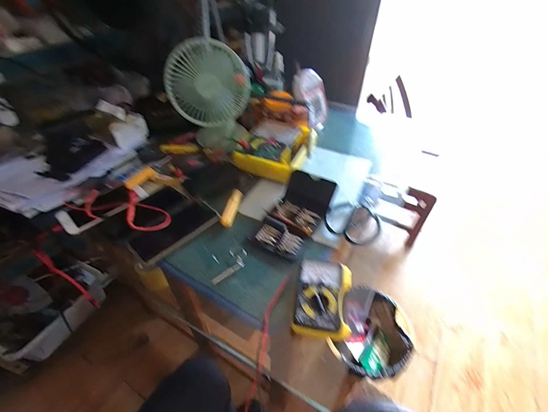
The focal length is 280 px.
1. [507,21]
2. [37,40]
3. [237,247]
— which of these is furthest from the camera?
[507,21]

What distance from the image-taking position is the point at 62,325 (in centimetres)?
84.5

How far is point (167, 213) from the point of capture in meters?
0.543

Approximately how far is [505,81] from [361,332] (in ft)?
5.778

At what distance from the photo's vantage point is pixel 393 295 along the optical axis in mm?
1243

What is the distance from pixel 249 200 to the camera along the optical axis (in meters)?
0.618

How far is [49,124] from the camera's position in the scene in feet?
2.312

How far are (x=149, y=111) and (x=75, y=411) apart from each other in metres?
0.967

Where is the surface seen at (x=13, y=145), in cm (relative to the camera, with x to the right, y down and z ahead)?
(-63.1, -14.5, 68.0)

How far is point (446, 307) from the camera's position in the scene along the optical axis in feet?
3.940

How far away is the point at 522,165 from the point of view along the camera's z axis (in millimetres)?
1720

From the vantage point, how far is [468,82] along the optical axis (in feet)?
5.529

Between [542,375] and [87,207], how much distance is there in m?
1.473

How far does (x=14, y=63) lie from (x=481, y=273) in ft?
5.564

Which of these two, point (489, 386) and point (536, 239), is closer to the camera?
point (489, 386)

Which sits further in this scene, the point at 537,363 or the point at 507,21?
the point at 507,21

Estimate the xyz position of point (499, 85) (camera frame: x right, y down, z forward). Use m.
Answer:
(1.340, -0.716, 1.668)

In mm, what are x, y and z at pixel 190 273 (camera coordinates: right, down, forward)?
(-141, 114, 475)

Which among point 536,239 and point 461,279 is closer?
point 461,279

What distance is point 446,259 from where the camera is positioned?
127.0cm

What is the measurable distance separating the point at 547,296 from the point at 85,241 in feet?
5.752

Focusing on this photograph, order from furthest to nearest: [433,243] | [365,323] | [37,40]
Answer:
[433,243], [365,323], [37,40]

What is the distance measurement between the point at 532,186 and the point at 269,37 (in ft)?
5.883
